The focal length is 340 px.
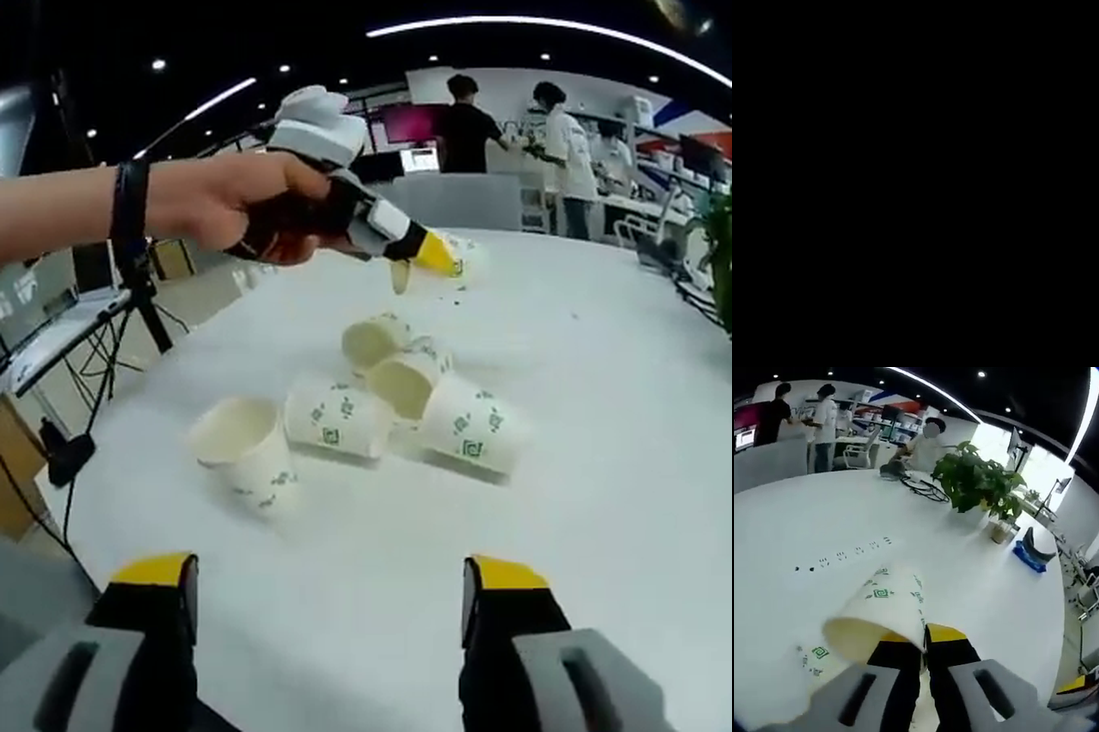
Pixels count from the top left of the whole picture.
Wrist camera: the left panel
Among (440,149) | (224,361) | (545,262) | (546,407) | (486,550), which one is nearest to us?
(486,550)

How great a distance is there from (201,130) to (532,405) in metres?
5.973

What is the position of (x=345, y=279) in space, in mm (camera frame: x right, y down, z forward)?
(-44, -193, 731)

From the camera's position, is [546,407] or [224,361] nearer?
[546,407]

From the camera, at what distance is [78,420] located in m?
1.615

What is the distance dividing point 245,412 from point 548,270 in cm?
65.7

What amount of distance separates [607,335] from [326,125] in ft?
1.477

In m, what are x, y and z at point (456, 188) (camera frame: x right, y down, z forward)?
(0.313, -0.593, 0.996)

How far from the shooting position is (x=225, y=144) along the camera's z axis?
4476mm

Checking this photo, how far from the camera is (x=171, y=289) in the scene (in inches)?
156.14

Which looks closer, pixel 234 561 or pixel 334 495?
pixel 234 561

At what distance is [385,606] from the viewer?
18.5 cm

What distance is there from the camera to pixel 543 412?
0.311 metres

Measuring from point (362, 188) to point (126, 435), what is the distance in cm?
43.3

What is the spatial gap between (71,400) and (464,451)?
2.684 meters

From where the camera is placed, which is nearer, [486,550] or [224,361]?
[486,550]

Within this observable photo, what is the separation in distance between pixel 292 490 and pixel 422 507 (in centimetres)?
10.7

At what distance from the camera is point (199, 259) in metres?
4.046

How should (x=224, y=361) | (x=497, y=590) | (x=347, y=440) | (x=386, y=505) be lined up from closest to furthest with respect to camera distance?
(x=497, y=590) → (x=386, y=505) → (x=347, y=440) → (x=224, y=361)

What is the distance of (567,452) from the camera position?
0.868ft

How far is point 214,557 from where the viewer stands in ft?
0.743

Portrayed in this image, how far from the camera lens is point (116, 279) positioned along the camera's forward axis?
431 mm

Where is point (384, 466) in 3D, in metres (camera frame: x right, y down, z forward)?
(0.017, 0.088, 0.291)
